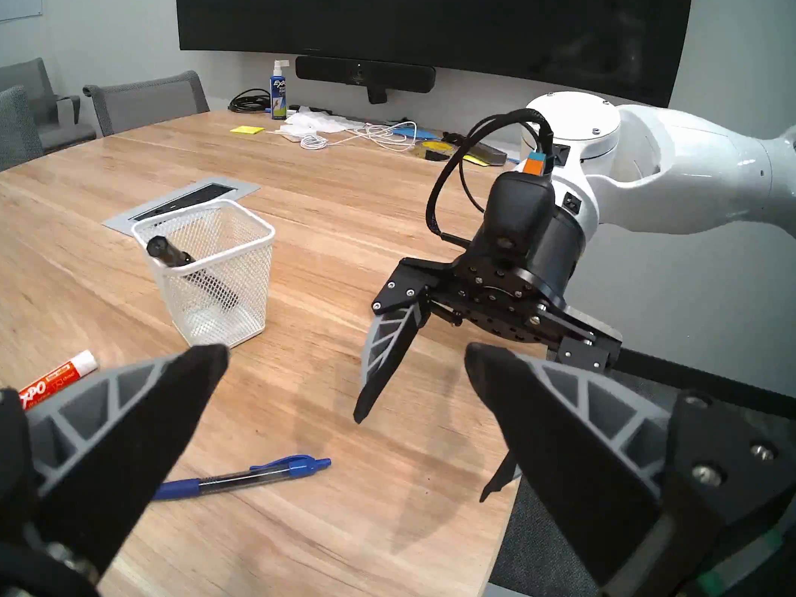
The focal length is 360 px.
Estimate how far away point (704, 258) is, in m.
1.006
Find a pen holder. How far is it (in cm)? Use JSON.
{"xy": [214, 297], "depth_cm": 28.2}
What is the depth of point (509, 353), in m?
0.095
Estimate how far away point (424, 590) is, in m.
0.180
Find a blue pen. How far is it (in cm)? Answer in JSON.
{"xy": [297, 465], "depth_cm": 23.5}
